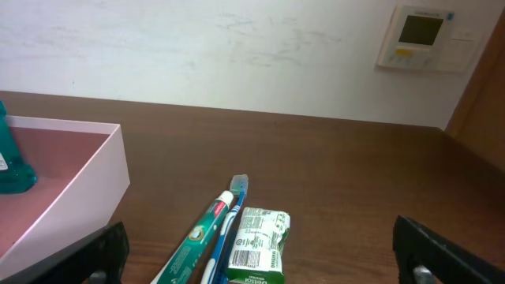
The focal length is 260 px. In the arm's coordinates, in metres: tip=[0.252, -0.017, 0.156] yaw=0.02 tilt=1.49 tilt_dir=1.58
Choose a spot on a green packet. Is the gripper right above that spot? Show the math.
Green packet: pixel (255, 263)
Spot straight below the gripper: below the image
Error right in the image ≈ 0.021 m
Error up in the image ≈ 0.085 m
Image right, in the arm's axes = (cos(yaw), sin(yaw)) = (cos(0.02), sin(0.02)) = (1.000, 0.020)
Image up, in the arm's axes = (-sin(yaw), cos(yaw)) = (-0.020, 1.000)
Move = error right * image right + error up * image up = 0.021 * (1.000, 0.020) + 0.085 * (-0.020, 1.000) = (0.019, 0.085) m
Goal = tip + move = (0.252, -0.017) + (0.019, 0.085) = (0.271, 0.068) m
Distance to move = sqrt(0.019^2 + 0.085^2) = 0.087 m
Lined up (within 0.02 m)? 0.087 >= 0.02, so no
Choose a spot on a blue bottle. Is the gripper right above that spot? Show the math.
Blue bottle: pixel (18, 177)
Spot straight below the gripper: below the image
Error right in the image ≈ -0.268 m
Error up in the image ≈ 0.180 m
Image right, in the arm's axes = (cos(yaw), sin(yaw)) = (cos(0.02), sin(0.02)) = (1.000, 0.020)
Image up, in the arm's axes = (-sin(yaw), cos(yaw)) = (-0.020, 1.000)
Move = error right * image right + error up * image up = -0.268 * (1.000, 0.020) + 0.180 * (-0.020, 1.000) = (-0.272, 0.175) m
Goal = tip + move = (0.252, -0.017) + (-0.272, 0.175) = (-0.020, 0.158) m
Distance to move = sqrt((-0.272)^2 + 0.175^2) = 0.323 m
Lined up (within 0.02 m)? 0.323 >= 0.02, so no
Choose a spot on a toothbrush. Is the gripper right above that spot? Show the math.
Toothbrush: pixel (239, 184)
Spot straight below the gripper: below the image
Error right in the image ≈ 0.001 m
Error up in the image ≈ 0.221 m
Image right, in the arm's axes = (cos(yaw), sin(yaw)) = (cos(0.02), sin(0.02)) = (1.000, 0.020)
Image up, in the arm's axes = (-sin(yaw), cos(yaw)) = (-0.020, 1.000)
Move = error right * image right + error up * image up = 0.001 * (1.000, 0.020) + 0.221 * (-0.020, 1.000) = (-0.003, 0.221) m
Goal = tip + move = (0.252, -0.017) + (-0.003, 0.221) = (0.249, 0.204) m
Distance to move = sqrt((-0.003)^2 + 0.221^2) = 0.221 m
Lined up (within 0.02 m)? 0.221 >= 0.02, so no
